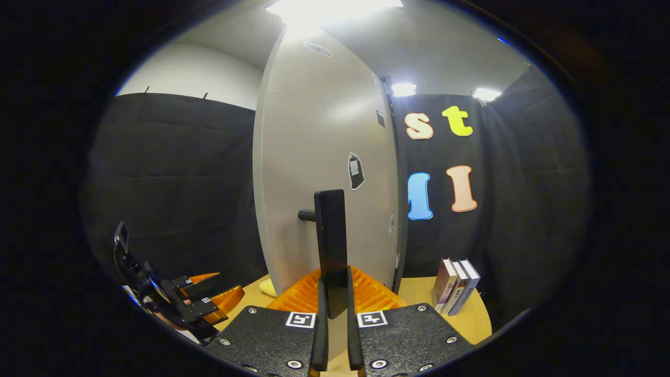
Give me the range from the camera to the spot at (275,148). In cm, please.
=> 12.5
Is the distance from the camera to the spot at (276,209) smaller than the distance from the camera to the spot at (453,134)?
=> Yes.
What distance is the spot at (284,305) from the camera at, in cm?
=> 8.1
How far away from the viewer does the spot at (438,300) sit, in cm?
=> 42.7
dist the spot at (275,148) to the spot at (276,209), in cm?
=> 5.4
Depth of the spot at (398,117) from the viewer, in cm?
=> 39.4
